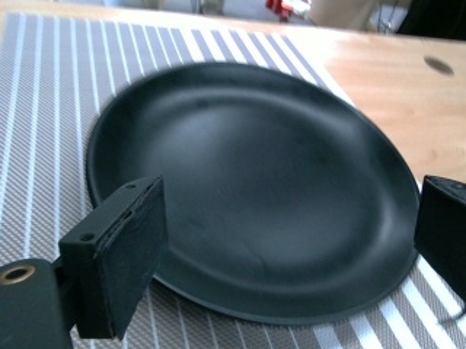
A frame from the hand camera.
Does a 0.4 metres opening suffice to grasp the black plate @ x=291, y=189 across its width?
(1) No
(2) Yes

2

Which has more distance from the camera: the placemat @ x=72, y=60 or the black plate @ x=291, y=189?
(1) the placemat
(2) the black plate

1

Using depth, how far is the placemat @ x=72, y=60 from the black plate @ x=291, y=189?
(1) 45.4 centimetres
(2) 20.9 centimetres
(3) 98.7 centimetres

2

